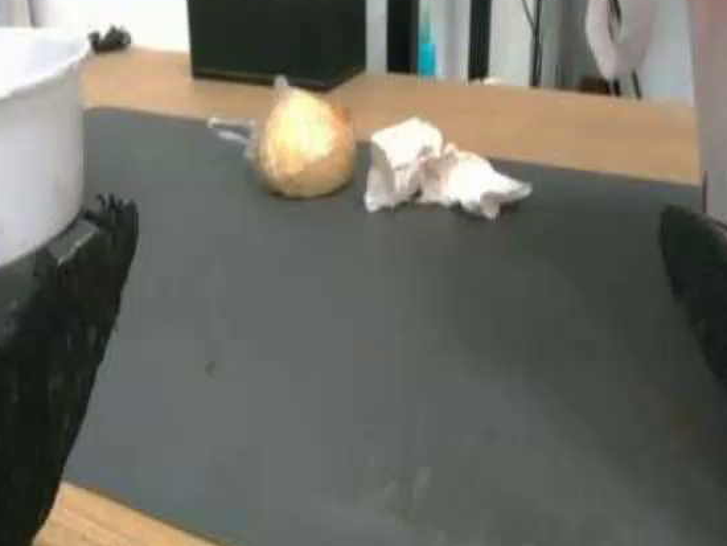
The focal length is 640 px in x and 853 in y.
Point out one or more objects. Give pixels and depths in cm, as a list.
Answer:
- black tissue box (274,25): 76.5 cm

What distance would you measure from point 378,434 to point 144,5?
0.864 m

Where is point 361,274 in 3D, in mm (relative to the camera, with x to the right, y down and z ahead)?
(-2, 0, 405)

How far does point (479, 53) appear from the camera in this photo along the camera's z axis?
1.510 metres

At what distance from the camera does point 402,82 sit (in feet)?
2.662

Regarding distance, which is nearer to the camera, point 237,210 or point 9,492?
point 9,492

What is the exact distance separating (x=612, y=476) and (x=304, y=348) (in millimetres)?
157

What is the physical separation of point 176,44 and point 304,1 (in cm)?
33.4

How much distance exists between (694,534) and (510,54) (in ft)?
5.854

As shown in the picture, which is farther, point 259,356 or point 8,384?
point 259,356

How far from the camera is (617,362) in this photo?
0.334 metres

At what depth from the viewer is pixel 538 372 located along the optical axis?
1.075ft

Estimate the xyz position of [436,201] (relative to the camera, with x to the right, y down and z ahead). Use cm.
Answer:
(5.5, -4.1, 48.1)

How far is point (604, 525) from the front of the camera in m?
0.255

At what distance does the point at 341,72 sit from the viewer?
79.5 cm

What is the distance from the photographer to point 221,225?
0.465 metres

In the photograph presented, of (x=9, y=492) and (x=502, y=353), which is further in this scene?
(x=502, y=353)

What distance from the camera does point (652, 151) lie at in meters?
0.583
